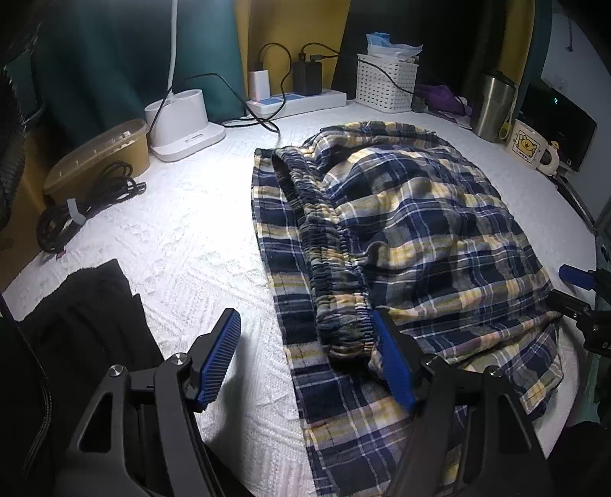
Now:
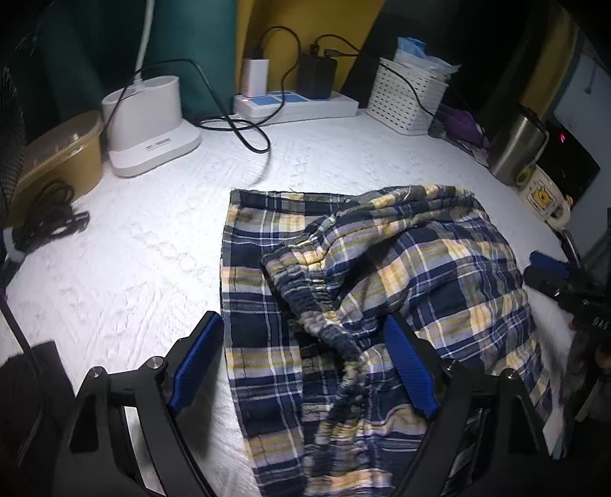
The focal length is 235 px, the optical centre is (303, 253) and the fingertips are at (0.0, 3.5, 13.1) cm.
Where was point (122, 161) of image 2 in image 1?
[166, 150]
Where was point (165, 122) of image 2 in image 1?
[197, 123]
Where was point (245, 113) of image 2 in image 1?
[256, 112]
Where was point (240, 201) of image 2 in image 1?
[261, 154]
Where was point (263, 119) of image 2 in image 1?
[271, 115]
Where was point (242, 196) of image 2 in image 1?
[262, 152]
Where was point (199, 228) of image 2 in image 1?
[234, 178]
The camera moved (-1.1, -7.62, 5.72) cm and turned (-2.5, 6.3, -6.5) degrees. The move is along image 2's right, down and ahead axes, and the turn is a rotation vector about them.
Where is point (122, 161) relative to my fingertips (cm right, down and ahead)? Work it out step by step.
In image 1: (166, 150)
Lens distortion: too large to triangulate
Estimated depth ≈ 16.9 cm
Right of the camera ≈ -18.1 cm
Down from the camera ≈ -9.2 cm
Offset = (right, down, depth) − fingertips = (-18.1, -9.2, 16.9) − (0.0, 3.5, 13.1) = (-18.1, -12.7, 3.8) cm
Between the fingers? no
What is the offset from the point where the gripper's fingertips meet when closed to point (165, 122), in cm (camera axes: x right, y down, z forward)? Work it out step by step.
In image 1: (197, 123)
Lens distortion: too large to triangulate
Estimated depth ≈ 19.8 cm
Right of the camera ≈ -15.3 cm
Down from the camera ≈ -14.5 cm
Offset = (right, down, depth) − fingertips = (-15.3, -14.5, 19.8) − (0.0, 3.5, 13.1) = (-15.3, -18.0, 6.7) cm
Between the fingers? no
